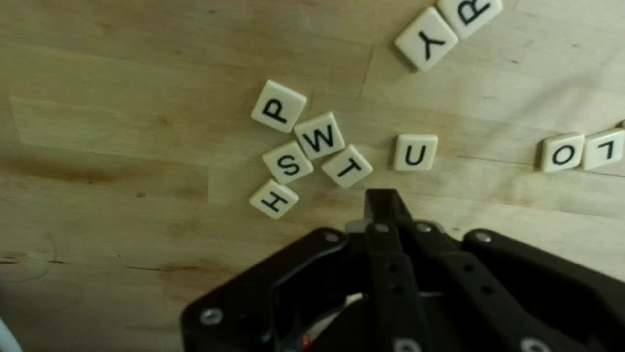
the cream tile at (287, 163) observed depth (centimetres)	17.1
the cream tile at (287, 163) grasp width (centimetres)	1.8
